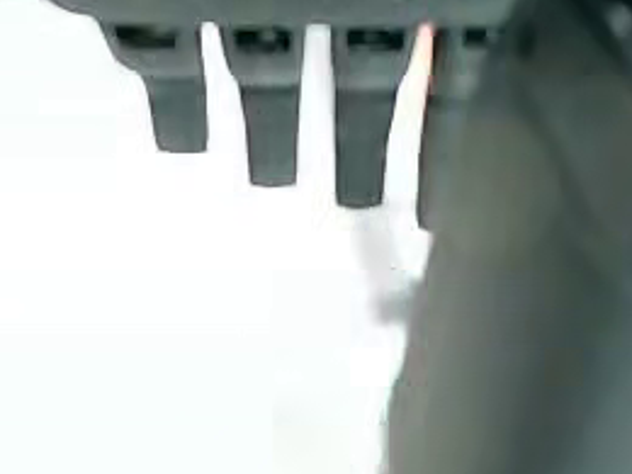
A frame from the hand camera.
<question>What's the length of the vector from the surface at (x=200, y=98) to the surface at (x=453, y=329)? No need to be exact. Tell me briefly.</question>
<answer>About 9 centimetres apart.</answer>
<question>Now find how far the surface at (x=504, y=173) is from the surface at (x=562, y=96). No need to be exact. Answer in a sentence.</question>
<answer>That's roughly 1 centimetre.</answer>
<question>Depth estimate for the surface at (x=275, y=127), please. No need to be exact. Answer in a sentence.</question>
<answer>The depth is 15 centimetres.</answer>
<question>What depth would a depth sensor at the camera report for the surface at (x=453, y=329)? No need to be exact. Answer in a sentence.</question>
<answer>It's 7 centimetres away.</answer>
